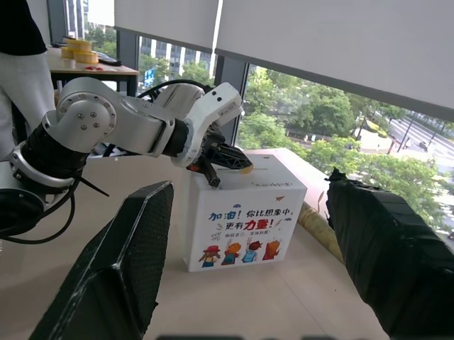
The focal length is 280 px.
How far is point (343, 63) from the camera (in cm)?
70.8
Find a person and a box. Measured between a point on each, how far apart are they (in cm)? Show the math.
Person: at (21, 64), depth ≈ 91.8 cm
Box: at (245, 219), depth ≈ 45.6 cm
Difference in the image plane ≈ 81.8 cm
Depth difference = 91.8 − 45.6 = 46.2 cm
Straight-line distance = √(difference in the image plane² + depth difference²) = √(81.8² + 46.2²) = 93.9 cm
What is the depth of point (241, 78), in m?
1.19
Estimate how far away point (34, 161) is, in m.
0.30
